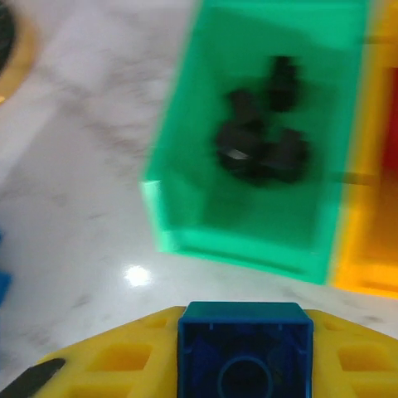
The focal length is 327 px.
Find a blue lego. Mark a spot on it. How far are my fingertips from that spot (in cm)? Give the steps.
Where the fingertips would meet: at (244, 327), depth ≈ 9.3 cm
Blue lego: at (243, 344), depth ≈ 7.9 cm
Forward = object depth - fingertip depth = 7.9 - 9.3 = -1.4 cm
Right of the fingertips ≈ 0.0 cm
Down from the fingertips ≈ -0.2 cm
Distance = sqrt(forward^2 + right^2 + down^2) = sqrt((-1.4)^2 + 0.0^2 + (-0.2)^2) = 1.4 cm
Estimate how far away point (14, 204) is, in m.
0.31
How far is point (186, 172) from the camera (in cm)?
23.3
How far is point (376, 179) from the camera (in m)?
0.24
